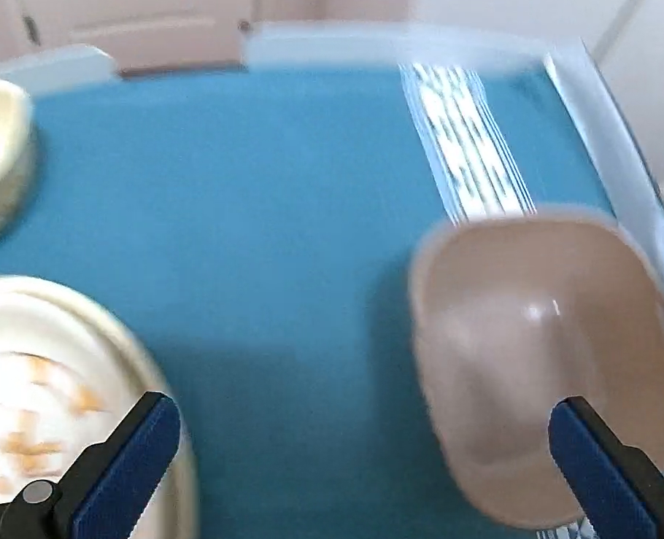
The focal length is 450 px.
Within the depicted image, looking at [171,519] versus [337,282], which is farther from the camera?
[337,282]

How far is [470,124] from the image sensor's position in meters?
0.34

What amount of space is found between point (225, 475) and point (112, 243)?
0.15 metres

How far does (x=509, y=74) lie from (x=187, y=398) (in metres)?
0.40

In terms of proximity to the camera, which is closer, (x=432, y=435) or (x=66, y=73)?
(x=432, y=435)

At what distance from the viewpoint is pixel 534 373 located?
24.3 centimetres

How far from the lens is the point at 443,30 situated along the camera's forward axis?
520 mm

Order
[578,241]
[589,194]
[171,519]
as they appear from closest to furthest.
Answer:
[171,519]
[578,241]
[589,194]

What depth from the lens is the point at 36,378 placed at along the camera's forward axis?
20.1 cm

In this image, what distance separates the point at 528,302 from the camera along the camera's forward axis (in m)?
0.26

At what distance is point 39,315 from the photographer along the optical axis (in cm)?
20.3

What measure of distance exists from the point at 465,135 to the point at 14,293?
1.078ft

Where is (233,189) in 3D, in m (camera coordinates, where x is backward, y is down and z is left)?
(-0.277, -0.050, 0.062)

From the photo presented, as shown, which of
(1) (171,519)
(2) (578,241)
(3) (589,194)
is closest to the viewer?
(1) (171,519)

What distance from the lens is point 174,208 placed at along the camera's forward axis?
0.26m

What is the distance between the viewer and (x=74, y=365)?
20.7 centimetres

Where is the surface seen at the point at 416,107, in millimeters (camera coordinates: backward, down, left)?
(-341, -130, -66)

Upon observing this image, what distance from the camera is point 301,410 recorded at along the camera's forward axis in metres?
0.22

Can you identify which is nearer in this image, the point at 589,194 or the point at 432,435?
the point at 432,435

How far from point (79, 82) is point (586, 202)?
428 millimetres

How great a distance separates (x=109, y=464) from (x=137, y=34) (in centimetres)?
147.1

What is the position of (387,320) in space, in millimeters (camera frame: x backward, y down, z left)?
(-248, 28, -30)

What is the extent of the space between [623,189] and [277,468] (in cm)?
33.4
